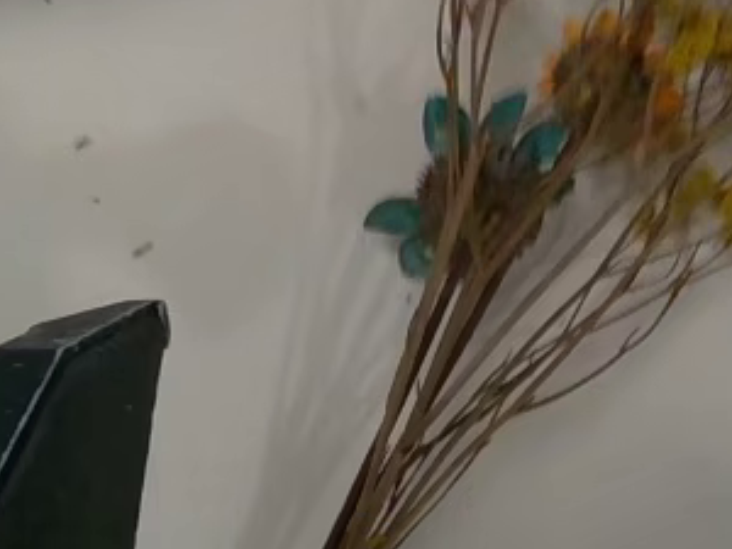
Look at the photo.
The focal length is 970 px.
- the surface at 350,516/the surface at 552,174 closer to camera: the surface at 350,516
- nearest pick (the stems at pixel 420,389, the surface at 315,40): the stems at pixel 420,389
- the stems at pixel 420,389 to the surface at 547,172 dist: 5.4 centimetres
- the surface at 496,240 depth value: 19.8 centimetres
- viewer distance to the surface at 547,172: 20.2 centimetres
- depth to the surface at 469,391: 21.0 centimetres
- the surface at 728,18 range from camera: 20.5 centimetres
